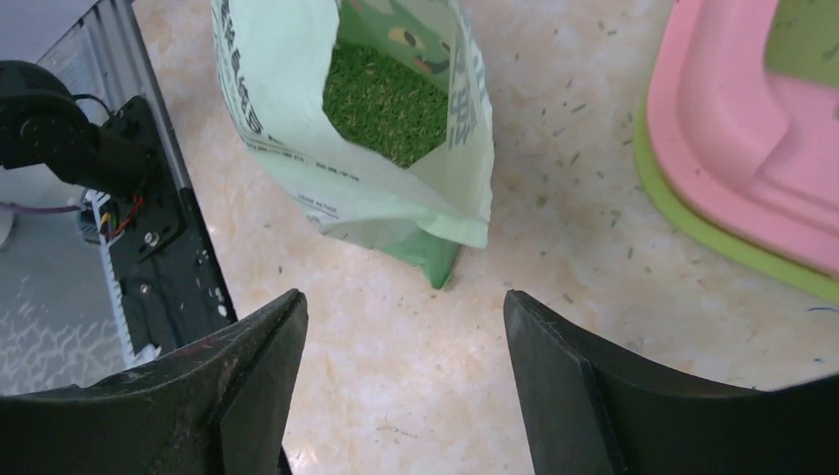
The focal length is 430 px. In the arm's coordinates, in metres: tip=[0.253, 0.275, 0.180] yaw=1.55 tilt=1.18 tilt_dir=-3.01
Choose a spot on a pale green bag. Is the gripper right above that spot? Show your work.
Pale green bag: pixel (353, 190)
Going straight down, the gripper lands at: (493, 331)
Gap right in the image ≈ -0.029 m
Gap up in the image ≈ 0.048 m
Image right, in the arm's axes = (cos(yaw), sin(yaw)) = (cos(1.55), sin(1.55)) = (0.021, 1.000)
Image up, in the arm's axes = (-sin(yaw), cos(yaw)) = (-1.000, 0.021)
Move = gap right · image right + gap up · image up = -0.029 · (0.021, 1.000) + 0.048 · (-1.000, 0.021) = (-0.049, -0.028) m
Target = tip + move = (0.253, 0.275) + (-0.049, -0.028) = (0.204, 0.247) m
Distance to move = √((-0.049)² + (-0.028)²) = 0.056 m
Lined up (within 0.02 m)? 0.056 ≥ 0.02, so no
